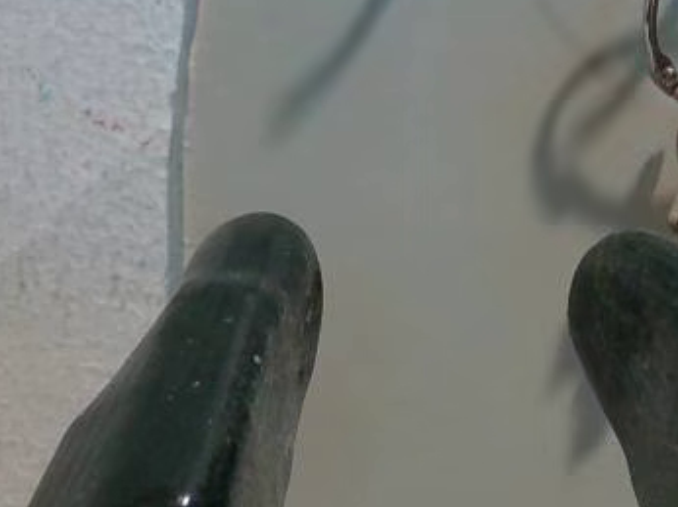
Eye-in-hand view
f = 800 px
the spot at (40, 224) distance to camera: 18.8 centimetres
the spot at (171, 415) depth from viewpoint: 6.4 centimetres
measured depth of the spot at (424, 394): 19.8 centimetres
the spot at (398, 492) depth beyond the spot at (91, 106): 3.2 centimetres
straight-line distance the spot at (40, 224) to the spot at (91, 106): 3.1 centimetres
more remote of the spot at (671, 171) and the spot at (404, 453): the spot at (404, 453)
